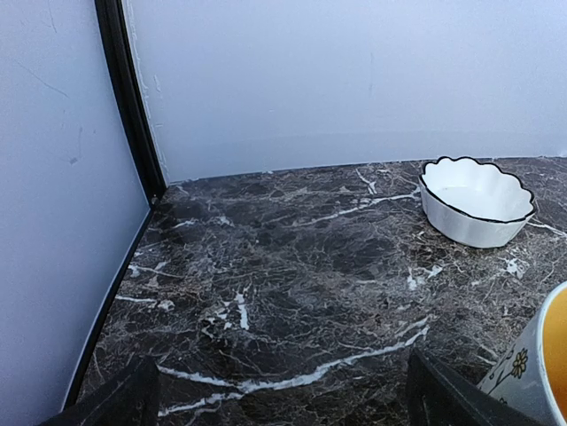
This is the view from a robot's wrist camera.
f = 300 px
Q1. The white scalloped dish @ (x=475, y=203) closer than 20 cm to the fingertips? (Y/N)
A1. N.

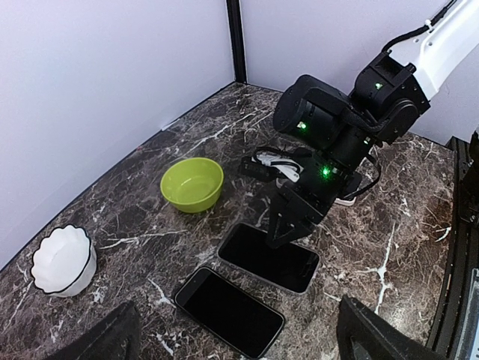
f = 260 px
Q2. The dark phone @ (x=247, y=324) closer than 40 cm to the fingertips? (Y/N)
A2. Y.

